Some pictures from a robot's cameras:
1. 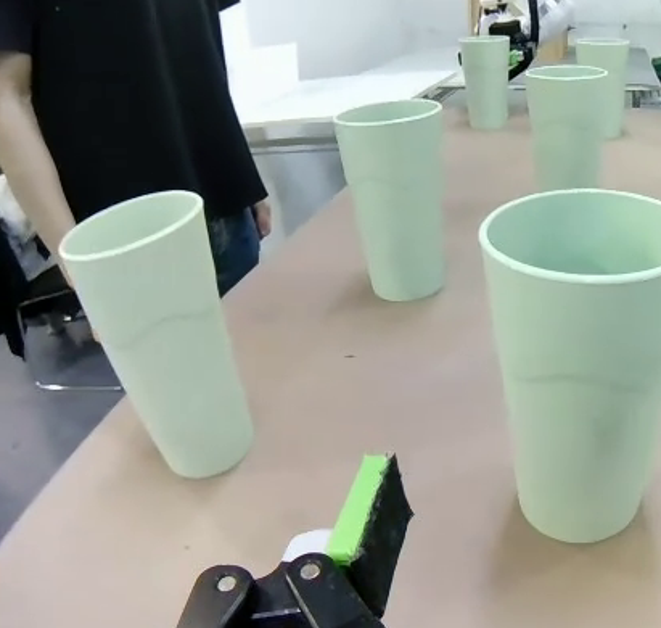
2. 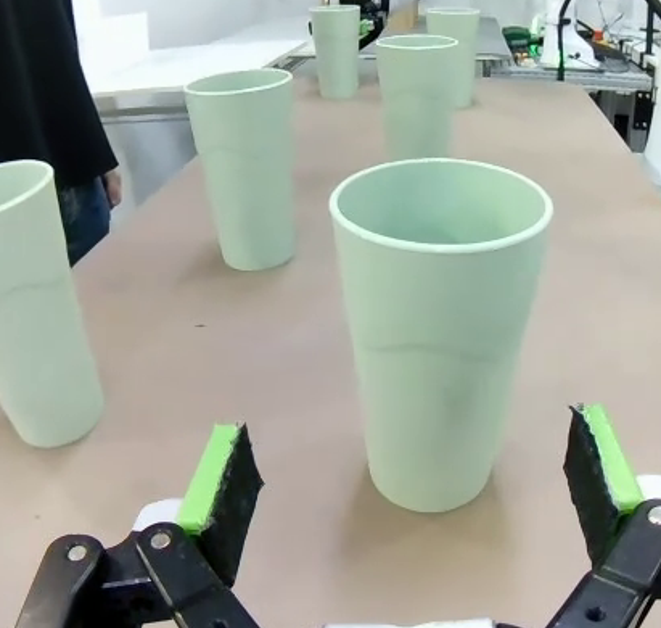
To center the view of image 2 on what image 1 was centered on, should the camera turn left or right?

left

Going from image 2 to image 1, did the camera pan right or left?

left

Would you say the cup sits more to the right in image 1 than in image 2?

yes

